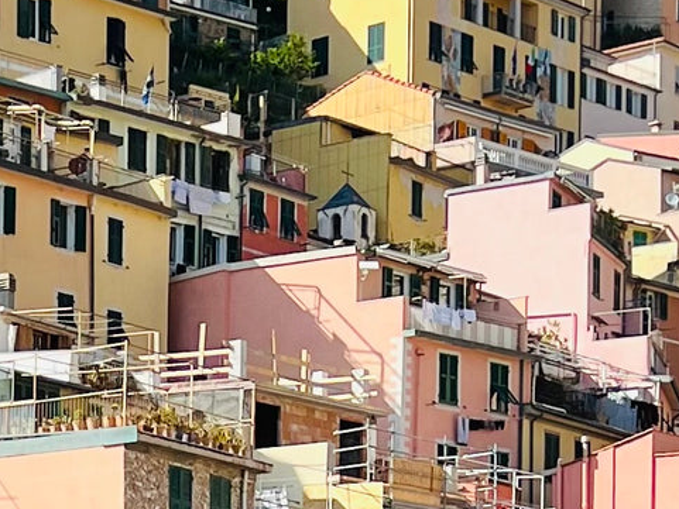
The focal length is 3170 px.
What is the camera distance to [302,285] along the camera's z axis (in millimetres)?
70814

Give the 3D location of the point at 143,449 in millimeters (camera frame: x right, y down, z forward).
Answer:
(-3371, 3352, 54584)

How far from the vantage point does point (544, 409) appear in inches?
2832

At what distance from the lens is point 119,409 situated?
2196 inches

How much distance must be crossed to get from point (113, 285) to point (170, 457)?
1559cm

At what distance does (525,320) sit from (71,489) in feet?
76.8

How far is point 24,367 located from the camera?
57.1 m

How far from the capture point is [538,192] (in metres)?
78.4

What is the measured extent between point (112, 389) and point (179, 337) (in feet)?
46.7

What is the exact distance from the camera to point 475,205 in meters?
79.2

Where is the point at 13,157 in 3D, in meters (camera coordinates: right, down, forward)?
(-7.07, -2.11, 68.57)

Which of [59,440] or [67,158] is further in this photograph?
[67,158]

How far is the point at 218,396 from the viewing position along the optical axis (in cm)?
5891

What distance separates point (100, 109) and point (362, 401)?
1024cm

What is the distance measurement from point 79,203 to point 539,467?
11.9 metres

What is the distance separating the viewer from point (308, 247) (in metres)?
79.0

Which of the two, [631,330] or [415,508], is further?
[631,330]

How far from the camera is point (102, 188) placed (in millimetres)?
70353

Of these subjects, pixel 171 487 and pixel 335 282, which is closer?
pixel 171 487

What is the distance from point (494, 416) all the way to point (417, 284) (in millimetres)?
3439

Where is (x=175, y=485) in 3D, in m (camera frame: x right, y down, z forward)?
(-2.85, 4.03, 55.30)
